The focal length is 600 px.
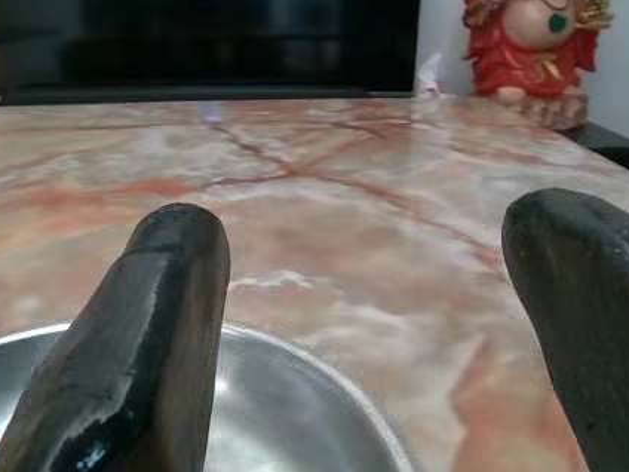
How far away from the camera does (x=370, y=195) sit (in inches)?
19.04

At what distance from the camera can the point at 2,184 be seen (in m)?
0.50

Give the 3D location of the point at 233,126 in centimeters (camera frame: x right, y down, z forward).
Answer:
(-9.6, -12.7, 69.8)

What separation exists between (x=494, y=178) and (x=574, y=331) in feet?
1.52

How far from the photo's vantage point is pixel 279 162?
566mm

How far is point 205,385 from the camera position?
0.255ft

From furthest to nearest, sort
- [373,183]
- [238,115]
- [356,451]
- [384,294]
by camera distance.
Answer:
[238,115] > [373,183] > [384,294] > [356,451]

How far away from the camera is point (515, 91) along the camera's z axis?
133.8cm

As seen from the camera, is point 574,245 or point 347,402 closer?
point 574,245

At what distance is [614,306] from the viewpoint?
0.07 m

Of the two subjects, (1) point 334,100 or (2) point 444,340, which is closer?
(2) point 444,340

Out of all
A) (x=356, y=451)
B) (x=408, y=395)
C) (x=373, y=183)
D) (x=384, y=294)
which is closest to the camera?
(x=356, y=451)

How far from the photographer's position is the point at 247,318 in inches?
12.11

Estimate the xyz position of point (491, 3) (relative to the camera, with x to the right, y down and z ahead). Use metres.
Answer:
(0.380, -0.499, 1.298)

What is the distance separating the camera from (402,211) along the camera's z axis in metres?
0.45

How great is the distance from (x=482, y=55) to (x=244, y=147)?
3.111 ft

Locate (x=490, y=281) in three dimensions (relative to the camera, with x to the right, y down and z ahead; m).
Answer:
(0.102, 0.027, 0.350)

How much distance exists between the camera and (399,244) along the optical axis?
0.40m

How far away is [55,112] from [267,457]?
28.02 inches

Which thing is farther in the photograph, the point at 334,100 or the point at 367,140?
the point at 334,100

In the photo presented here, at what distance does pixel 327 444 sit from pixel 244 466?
28mm

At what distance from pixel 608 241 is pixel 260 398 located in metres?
0.16

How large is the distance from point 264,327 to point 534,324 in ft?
0.70
